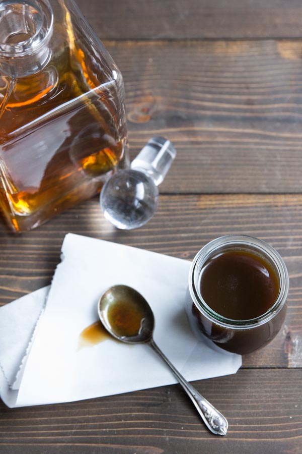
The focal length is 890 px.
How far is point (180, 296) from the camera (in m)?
0.67
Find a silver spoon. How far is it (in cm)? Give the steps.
Position in the image: (140, 330)
Opposite edges: (105, 291), (225, 433)
Span in the image = sqrt((225 - 105)^2 + (433 - 291)^2) = 186 px
True span: about 13.9 cm
Distance = focal length * true span / span in the image = 890 * 13.9 / 186 = 66.5 cm
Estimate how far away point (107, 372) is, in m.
0.65
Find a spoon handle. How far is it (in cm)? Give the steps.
Position in the image: (198, 399)
Opposite edges: (149, 341), (225, 434)
Span in the image = sqrt((225 - 149)^2 + (434 - 341)^2) = 120 px
True span: about 8.7 cm
Distance = focal length * true span / span in the image = 890 * 8.7 / 120 = 64.5 cm
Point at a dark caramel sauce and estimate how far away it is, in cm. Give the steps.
Position in the image: (238, 284)
Opposite edges: (201, 278), (278, 291)
Span in the image = sqrt((278 - 201)^2 + (291 - 278)^2) = 78 px
True span: about 5.4 cm
Distance = focal length * true span / span in the image = 890 * 5.4 / 78 = 61.6 cm
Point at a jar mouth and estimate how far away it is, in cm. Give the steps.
Position in the image: (238, 245)
Opposite edges: (189, 275), (288, 281)
Span in the image = sqrt((288 - 189)^2 + (281 - 275)^2) = 99 px
True span: about 6.9 cm
Distance = focal length * true span / span in the image = 890 * 6.9 / 99 = 62.0 cm
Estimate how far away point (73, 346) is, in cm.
65.9
